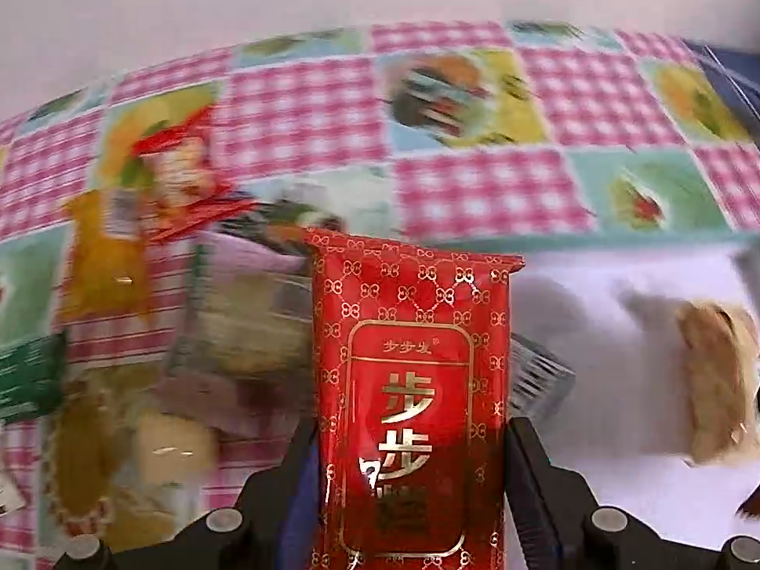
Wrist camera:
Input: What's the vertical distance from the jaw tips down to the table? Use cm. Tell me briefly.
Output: The tips are 11.3 centimeters up.
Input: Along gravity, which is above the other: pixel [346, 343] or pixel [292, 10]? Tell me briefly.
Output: It's pixel [346, 343].
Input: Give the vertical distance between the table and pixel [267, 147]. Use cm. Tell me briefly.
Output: It's 0.0 centimeters up.
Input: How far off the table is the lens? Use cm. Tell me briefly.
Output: The camera is at 24.6 centimeters.
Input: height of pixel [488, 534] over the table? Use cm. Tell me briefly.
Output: It's 12.0 centimeters up.
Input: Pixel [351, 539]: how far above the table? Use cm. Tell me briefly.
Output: It's 12.5 centimeters up.
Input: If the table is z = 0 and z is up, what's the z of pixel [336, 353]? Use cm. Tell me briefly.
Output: It's 13.5 centimeters up.
